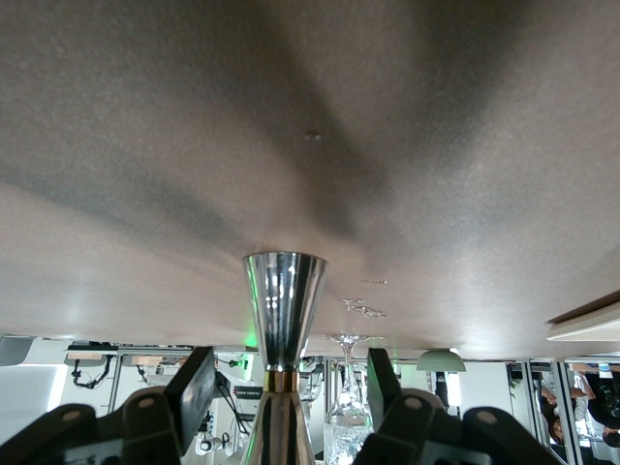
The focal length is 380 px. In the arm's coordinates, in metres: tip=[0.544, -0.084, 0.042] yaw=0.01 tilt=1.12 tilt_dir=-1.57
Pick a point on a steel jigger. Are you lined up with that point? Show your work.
Steel jigger: at (283, 290)
Where the gripper would land if lowered straight down: (289, 378)
Offset right in the picture ≈ -0.003 m
Offset up in the picture ≈ 0.012 m
Picture right, in the arm's axes = (cos(yaw), sin(yaw)) = (cos(0.01), sin(0.01)) = (1.000, 0.010)
Picture up, in the arm's axes = (-sin(yaw), cos(yaw)) = (-0.010, 1.000)
Move = offset right × picture right + offset up × picture up = -0.003 × (1.000, 0.010) + 0.012 × (-0.010, 1.000) = (-0.003, 0.012) m
Target = tip + move = (0.544, -0.084) + (-0.003, 0.012) = (0.541, -0.072) m
Length of the move = √((-0.003)² + 0.012²) = 0.012 m
Lined up (within 0.02 m)? 0.012 < 0.02, so yes
